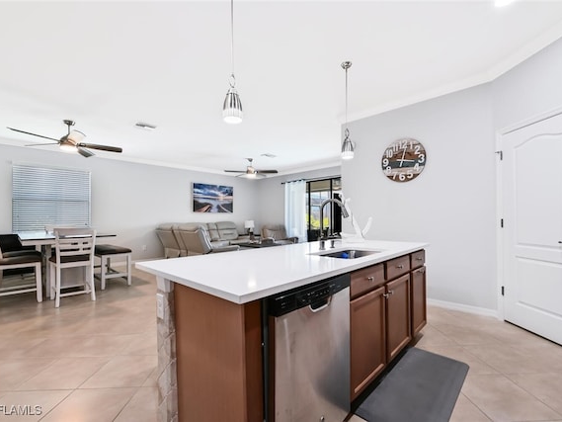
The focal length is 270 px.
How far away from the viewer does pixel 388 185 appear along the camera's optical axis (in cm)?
358

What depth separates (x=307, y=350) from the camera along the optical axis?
1201mm

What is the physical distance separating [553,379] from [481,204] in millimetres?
1679

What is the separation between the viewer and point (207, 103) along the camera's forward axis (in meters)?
3.50

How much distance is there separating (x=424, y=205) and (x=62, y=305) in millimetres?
4772

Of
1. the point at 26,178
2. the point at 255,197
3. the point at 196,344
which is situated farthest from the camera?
the point at 255,197

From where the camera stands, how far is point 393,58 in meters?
2.53

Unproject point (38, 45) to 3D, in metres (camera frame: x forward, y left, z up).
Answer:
(2.35, 2.05, 1.40)

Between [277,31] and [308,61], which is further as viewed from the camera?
[308,61]

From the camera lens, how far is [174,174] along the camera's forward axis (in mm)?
7352

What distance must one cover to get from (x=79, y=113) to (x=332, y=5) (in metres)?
3.68

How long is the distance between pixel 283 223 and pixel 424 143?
18.0 ft

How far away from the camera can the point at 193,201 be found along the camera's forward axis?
7.69 m

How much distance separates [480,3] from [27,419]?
3932mm

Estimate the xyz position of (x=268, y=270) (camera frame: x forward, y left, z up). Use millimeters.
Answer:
(1384, 64, -305)

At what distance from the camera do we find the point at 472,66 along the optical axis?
269 centimetres

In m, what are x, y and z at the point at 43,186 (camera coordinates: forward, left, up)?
(5.38, 4.60, 0.48)

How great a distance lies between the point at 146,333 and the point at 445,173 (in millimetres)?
3670

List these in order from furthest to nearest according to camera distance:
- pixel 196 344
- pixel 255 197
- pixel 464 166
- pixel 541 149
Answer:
1. pixel 255 197
2. pixel 464 166
3. pixel 541 149
4. pixel 196 344

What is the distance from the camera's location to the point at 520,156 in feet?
8.41

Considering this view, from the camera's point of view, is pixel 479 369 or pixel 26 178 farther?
pixel 26 178

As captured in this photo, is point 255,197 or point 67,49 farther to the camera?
point 255,197

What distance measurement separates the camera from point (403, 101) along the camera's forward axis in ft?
11.1
